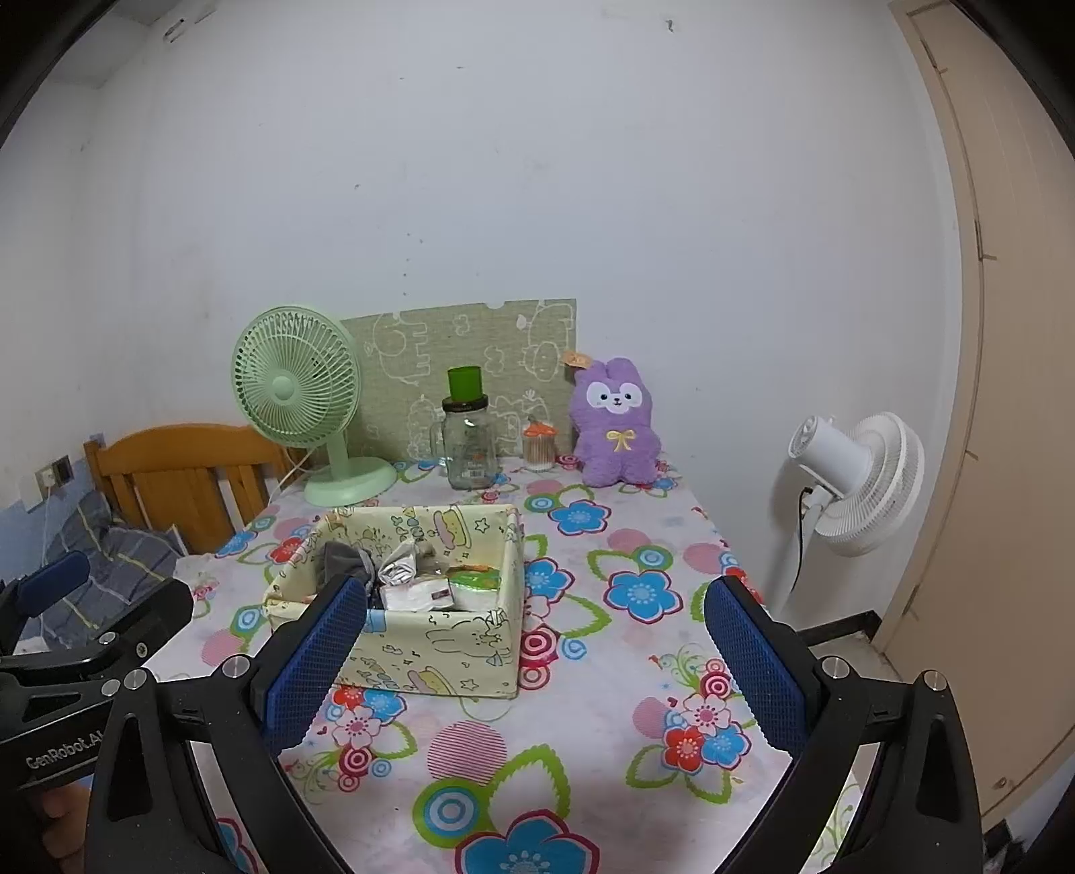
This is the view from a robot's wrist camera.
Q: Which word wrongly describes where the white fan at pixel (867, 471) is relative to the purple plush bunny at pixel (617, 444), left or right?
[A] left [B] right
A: [A]
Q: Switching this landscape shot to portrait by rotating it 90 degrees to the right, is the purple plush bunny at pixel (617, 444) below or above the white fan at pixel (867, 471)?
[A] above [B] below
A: [A]
